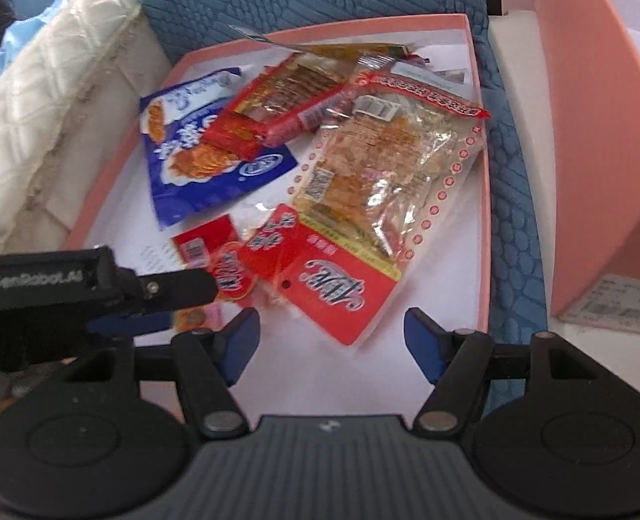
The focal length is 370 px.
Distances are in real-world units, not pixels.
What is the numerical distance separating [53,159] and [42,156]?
12 mm

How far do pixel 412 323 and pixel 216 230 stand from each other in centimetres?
17.4

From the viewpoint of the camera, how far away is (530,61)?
9.72 inches

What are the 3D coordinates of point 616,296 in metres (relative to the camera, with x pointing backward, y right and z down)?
(-0.109, 0.115, 0.017)

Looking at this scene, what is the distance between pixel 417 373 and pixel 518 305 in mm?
64

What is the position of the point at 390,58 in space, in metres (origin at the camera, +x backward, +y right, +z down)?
(-0.236, 0.051, -0.147)

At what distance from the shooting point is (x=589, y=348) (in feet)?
0.459

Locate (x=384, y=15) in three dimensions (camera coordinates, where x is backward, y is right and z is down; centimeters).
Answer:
(-29.8, 6.1, -23.9)

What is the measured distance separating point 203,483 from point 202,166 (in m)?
0.271

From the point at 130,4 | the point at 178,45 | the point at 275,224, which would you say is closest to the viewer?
the point at 275,224

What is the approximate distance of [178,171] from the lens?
0.281 m

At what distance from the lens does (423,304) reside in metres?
0.188

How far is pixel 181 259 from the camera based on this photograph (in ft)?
0.807

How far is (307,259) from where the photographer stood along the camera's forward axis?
8.45 inches

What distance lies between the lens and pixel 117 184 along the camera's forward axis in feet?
1.015

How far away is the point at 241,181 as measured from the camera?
273 mm

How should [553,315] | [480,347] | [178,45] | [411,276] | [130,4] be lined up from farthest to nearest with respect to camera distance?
[178,45] > [130,4] > [411,276] > [553,315] > [480,347]

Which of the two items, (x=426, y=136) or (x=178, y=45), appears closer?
(x=426, y=136)

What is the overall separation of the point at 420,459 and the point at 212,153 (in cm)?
28.2

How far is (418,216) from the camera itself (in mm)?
199

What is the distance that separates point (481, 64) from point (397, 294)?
8.53 inches

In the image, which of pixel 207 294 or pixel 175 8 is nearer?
pixel 207 294

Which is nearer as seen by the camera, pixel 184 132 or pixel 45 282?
pixel 45 282
